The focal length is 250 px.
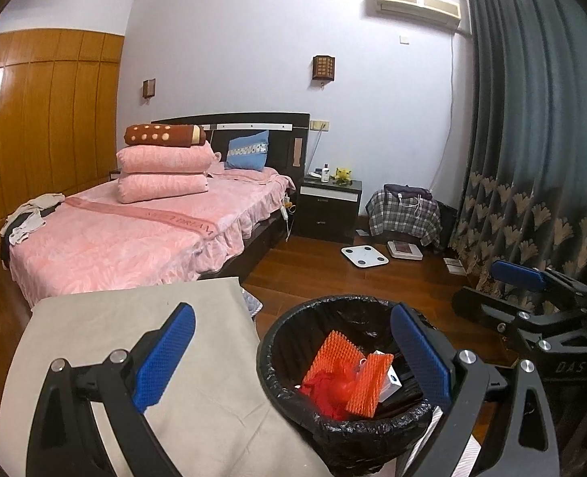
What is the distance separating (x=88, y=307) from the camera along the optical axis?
0.419 meters

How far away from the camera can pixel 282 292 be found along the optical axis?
1381mm

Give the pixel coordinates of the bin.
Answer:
[332,418]

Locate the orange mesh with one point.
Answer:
(370,387)

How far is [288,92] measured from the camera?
2001 mm

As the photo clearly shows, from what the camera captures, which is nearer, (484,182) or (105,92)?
(484,182)

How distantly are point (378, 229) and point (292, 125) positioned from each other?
1181mm

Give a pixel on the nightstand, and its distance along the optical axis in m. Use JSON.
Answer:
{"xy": [328, 200], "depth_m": 1.896}

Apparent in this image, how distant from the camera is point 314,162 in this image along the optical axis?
7.156ft

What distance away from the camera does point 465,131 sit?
1670mm

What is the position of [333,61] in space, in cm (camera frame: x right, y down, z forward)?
(34.9, -156.0, 175.2)

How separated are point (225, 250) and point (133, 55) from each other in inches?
133.84

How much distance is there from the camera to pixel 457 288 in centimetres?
142.4

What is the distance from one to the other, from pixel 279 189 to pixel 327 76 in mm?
1106

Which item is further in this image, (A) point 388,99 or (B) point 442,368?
(A) point 388,99

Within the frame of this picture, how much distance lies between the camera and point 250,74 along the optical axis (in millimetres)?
2013

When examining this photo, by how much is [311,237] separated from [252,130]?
1.148 m

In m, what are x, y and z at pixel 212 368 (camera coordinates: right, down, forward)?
(-0.135, 0.216, 0.354)

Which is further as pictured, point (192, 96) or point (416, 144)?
point (192, 96)

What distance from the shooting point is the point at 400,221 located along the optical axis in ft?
6.229
